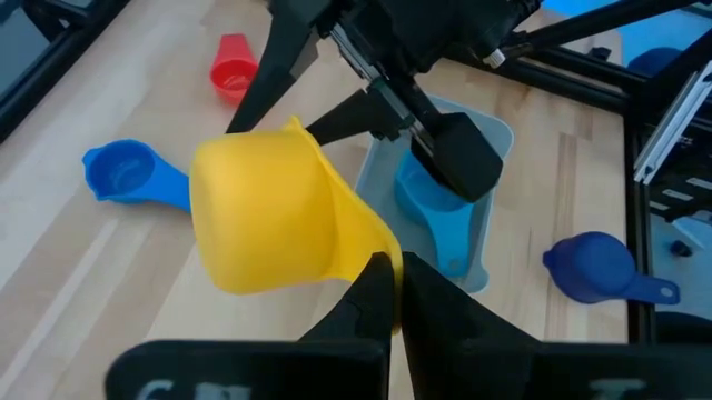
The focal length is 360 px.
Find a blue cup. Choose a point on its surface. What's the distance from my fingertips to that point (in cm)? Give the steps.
Where the fingertips would meet: pixel (392, 266), depth: about 11.0 cm
Blue cup: pixel (129, 176), depth: about 38.6 cm
Forward = object depth - fingertip depth = 38.6 - 11.0 = 27.6 cm
Right of the fingertips: about -25.8 cm
Down from the fingertips: about -4.9 cm
Distance = sqrt(forward^2 + right^2 + down^2) = sqrt(27.6^2 + (-25.8)^2 + (-4.9)^2) = 38.1 cm
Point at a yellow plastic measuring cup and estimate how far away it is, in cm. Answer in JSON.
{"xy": [290, 231], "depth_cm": 14.7}
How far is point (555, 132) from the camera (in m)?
0.49
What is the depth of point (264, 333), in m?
0.34
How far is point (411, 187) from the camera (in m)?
0.36
